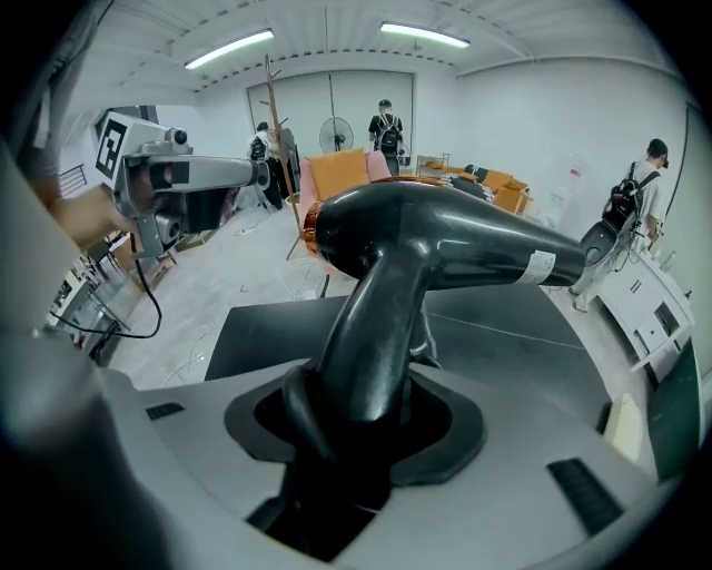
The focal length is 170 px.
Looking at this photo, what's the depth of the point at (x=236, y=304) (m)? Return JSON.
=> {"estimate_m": 1.275}
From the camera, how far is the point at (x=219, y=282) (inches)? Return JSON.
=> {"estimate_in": 59.0}
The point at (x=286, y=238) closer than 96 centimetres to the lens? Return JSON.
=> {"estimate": false}
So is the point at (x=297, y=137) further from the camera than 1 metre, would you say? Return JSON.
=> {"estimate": true}
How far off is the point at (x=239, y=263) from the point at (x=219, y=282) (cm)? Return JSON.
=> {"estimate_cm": 32.7}
